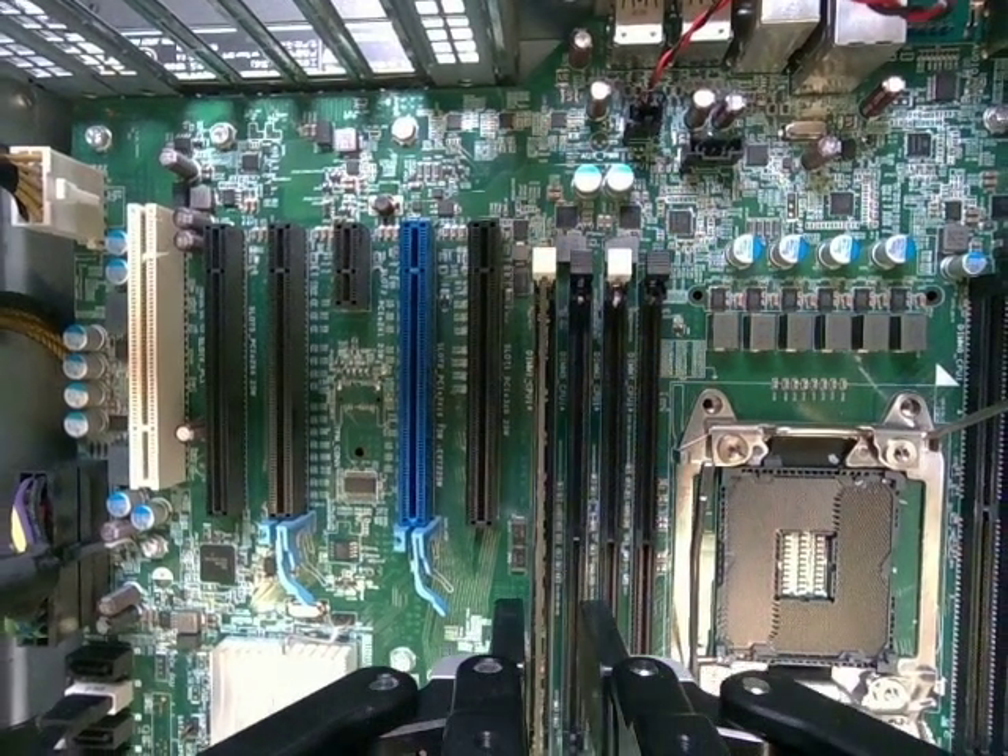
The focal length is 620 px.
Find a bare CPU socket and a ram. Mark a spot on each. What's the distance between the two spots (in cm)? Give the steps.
Bare CPU socket: pixel (804, 552), depth ≈ 18.3 cm
Ram: pixel (545, 473), depth ≈ 18.4 cm
Offset across the image ≈ 8.0 cm
Depth offset = 18.4 − 18.3 = 0.1 cm
Total distance = √(offset across the image² + depth offset²) = √(8.0² + 0.1²) = 8.0 cm
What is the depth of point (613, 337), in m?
0.183
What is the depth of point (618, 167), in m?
0.177
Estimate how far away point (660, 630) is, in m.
0.188
